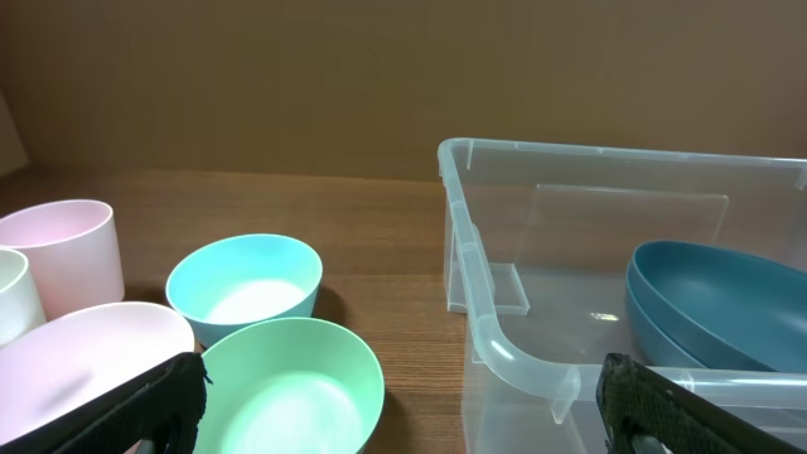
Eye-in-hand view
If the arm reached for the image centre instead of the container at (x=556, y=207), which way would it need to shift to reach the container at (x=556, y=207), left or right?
right

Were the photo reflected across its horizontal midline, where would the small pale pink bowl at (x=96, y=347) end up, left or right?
left

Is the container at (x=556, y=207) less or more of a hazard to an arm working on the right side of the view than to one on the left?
more

